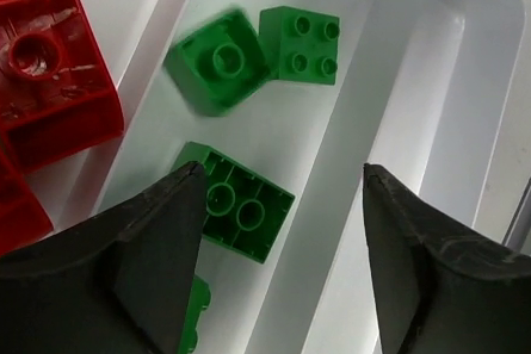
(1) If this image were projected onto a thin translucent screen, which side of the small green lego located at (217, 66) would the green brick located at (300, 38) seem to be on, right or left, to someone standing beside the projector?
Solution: right
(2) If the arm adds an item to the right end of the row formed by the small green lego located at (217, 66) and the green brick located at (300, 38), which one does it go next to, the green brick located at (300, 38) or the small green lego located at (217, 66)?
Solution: the green brick
